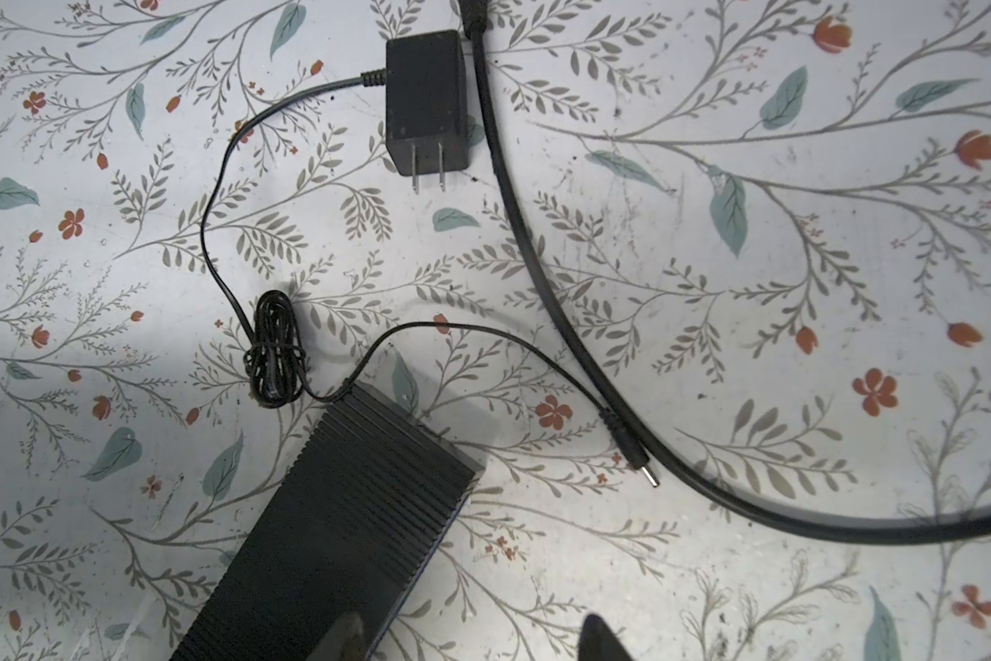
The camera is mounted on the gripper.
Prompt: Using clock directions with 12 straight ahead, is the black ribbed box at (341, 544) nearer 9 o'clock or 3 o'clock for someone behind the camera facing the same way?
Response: 9 o'clock.

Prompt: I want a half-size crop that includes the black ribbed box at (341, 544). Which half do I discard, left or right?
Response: Right.

